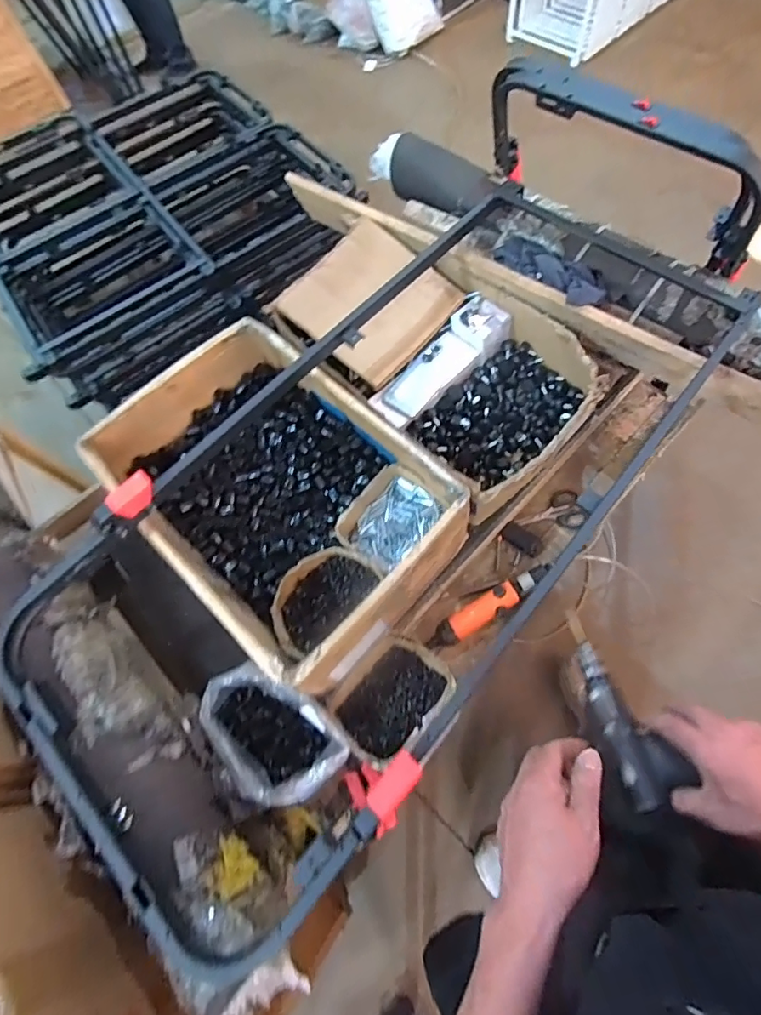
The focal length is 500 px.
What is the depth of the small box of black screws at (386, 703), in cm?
72.3
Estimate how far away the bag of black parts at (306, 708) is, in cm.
67.6
